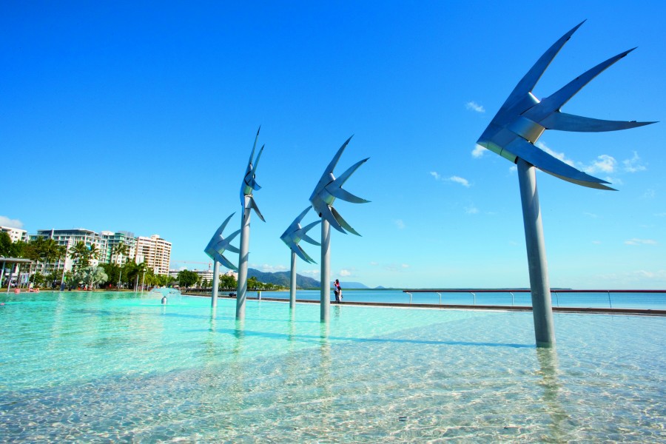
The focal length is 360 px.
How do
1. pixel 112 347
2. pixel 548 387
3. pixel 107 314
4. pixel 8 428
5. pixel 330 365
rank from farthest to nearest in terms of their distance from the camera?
pixel 107 314
pixel 112 347
pixel 330 365
pixel 548 387
pixel 8 428

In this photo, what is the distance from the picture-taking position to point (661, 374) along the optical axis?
242 inches

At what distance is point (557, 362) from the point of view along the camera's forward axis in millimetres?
7090

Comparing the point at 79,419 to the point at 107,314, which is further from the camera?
the point at 107,314

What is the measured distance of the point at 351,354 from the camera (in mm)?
8148

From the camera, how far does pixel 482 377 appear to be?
5934 millimetres

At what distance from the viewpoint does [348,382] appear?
18.6ft

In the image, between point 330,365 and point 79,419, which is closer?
point 79,419

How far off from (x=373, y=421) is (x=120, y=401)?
3337 mm

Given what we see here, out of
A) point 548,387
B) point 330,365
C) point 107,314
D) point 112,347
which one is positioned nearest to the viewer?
point 548,387

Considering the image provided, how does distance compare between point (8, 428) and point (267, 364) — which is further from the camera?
point (267, 364)

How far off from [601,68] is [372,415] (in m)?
9.25

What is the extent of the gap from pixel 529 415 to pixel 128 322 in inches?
607

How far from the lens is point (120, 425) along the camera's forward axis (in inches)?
156

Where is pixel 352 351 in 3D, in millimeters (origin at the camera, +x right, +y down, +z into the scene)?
(464, 3057, 8531)

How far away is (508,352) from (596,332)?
18.2ft

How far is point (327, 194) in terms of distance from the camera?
15094mm

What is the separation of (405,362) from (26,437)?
585 cm

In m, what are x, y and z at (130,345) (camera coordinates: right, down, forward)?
(-5.12, 3.13, 9.11)

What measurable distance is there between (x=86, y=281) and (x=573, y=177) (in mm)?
89666

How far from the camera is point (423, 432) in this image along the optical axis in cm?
372

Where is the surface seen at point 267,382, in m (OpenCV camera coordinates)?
(-1.03, 2.54, 5.68)

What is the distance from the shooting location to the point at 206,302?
1415 inches
